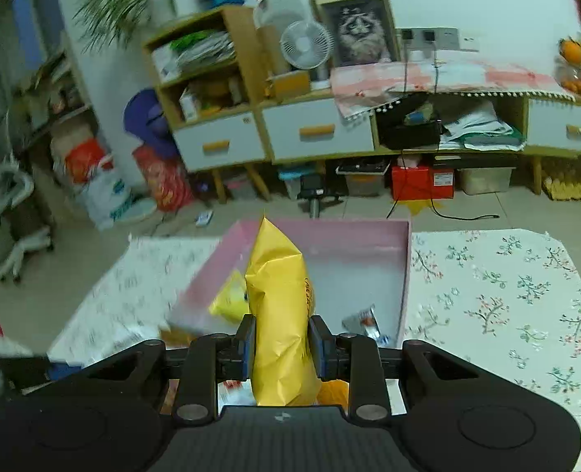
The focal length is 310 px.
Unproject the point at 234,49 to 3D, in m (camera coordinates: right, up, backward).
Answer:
(-0.179, 0.615, -0.865)

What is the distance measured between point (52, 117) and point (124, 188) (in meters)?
0.682

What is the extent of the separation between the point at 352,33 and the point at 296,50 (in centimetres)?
23.2

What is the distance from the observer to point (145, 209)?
1.527 metres

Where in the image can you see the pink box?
(405, 271)

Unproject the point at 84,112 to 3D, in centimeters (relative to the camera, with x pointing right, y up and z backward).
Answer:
(-128.4, 79.9, -150.0)

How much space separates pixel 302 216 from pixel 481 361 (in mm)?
914

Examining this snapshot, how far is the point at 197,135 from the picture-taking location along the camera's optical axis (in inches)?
43.14

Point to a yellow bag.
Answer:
(281, 312)

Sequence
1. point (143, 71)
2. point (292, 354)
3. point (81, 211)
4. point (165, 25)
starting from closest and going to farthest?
point (292, 354) < point (165, 25) < point (143, 71) < point (81, 211)

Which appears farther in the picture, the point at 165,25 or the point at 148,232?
the point at 148,232

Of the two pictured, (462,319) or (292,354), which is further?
(462,319)

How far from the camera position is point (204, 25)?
87.7cm

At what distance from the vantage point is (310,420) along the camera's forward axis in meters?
0.053

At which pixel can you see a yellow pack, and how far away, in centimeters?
(231, 300), 34.2 centimeters

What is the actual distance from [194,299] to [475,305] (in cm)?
32.6

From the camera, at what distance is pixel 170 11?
2.754 ft

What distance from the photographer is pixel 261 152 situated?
3.549 ft

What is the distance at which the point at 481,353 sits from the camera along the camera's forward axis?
0.235 metres

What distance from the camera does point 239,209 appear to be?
126.3 cm
